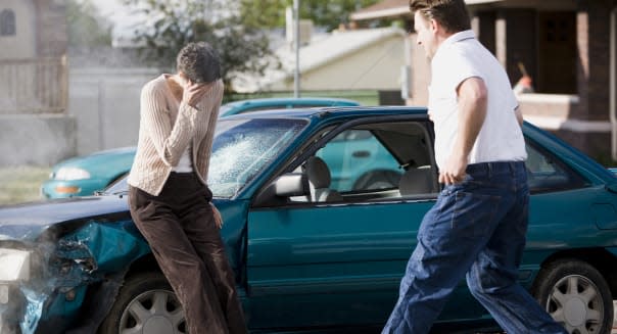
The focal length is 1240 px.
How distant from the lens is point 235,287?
618cm

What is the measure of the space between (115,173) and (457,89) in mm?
7605

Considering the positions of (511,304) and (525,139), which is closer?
(511,304)

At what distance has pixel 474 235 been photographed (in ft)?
17.9

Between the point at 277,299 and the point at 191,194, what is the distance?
74 centimetres

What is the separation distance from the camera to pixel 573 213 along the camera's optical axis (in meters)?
7.00

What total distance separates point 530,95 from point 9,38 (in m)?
11.9

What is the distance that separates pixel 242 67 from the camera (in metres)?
27.8

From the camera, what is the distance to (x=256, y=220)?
6.45 metres

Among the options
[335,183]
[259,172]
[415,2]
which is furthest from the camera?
[335,183]

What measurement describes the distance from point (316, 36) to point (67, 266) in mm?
49924

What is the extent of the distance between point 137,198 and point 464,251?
5.59 ft

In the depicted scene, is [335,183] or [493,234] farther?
[335,183]

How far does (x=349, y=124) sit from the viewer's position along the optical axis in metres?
6.91

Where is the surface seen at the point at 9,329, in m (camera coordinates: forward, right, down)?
(6.18, -1.49, 0.81)

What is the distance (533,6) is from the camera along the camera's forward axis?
2436cm

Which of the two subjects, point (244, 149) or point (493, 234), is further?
point (244, 149)

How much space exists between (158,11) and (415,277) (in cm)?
2238

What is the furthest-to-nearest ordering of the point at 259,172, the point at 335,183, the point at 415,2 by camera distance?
the point at 335,183 > the point at 259,172 > the point at 415,2

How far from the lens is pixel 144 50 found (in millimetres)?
28047

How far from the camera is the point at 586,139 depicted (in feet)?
68.8

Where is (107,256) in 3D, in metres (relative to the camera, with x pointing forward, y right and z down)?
(6.15, -1.00, 0.45)

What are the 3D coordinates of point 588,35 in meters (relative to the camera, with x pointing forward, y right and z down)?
(20.69, 4.69, -2.20)
